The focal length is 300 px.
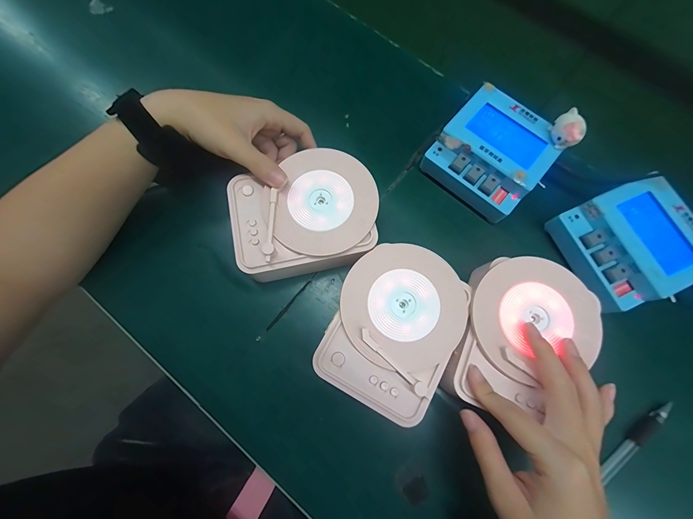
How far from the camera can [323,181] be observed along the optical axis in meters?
0.267

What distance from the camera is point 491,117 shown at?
0.960ft

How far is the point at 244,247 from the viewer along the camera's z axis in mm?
257

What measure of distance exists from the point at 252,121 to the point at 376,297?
0.619 ft

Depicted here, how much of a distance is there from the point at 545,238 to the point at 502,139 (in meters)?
0.115

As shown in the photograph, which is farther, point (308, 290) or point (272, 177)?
point (308, 290)

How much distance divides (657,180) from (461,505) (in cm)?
33.2

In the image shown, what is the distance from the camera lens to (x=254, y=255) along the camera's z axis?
25.4 centimetres

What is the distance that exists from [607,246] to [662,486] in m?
0.235

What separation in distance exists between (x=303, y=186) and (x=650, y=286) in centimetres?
31.6

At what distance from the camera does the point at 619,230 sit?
26.3 centimetres

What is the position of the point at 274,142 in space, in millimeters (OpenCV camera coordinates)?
(-76, -123, 312)

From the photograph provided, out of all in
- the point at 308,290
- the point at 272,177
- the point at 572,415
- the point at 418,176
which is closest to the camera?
the point at 572,415

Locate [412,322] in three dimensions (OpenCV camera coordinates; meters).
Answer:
(0.053, 0.051, 0.239)

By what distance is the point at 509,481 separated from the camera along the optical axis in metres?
0.193

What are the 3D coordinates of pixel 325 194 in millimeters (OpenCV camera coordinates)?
(-19, -58, 266)

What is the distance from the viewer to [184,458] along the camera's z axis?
348mm

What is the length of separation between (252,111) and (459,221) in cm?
24.3

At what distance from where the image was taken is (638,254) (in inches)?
10.14

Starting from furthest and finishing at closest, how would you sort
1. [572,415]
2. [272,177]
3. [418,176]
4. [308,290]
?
1. [418,176]
2. [308,290]
3. [272,177]
4. [572,415]

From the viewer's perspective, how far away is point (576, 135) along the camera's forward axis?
260mm

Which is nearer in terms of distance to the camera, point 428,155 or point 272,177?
point 272,177

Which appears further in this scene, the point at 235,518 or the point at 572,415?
the point at 235,518
